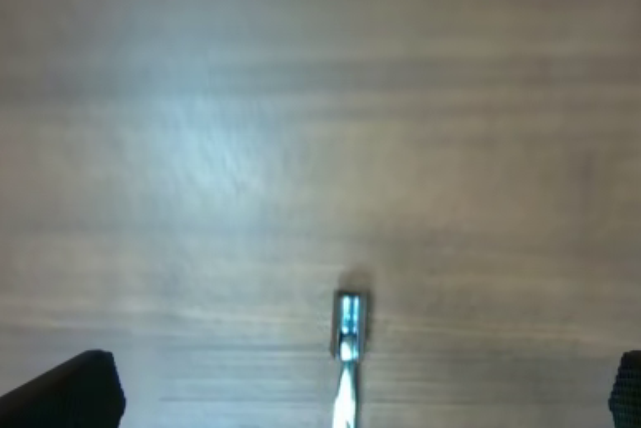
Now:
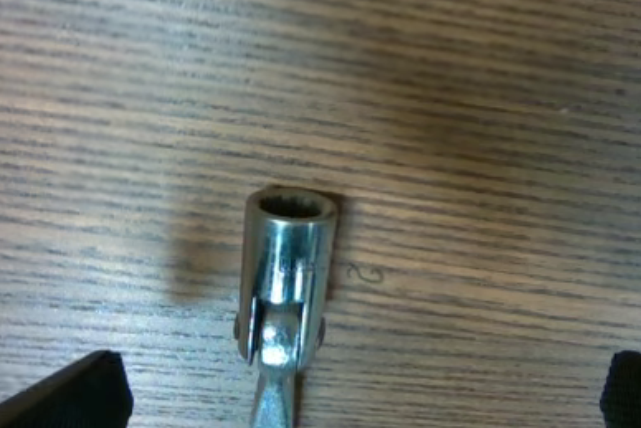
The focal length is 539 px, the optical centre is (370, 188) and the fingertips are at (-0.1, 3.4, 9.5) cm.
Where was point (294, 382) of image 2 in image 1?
[354, 367]
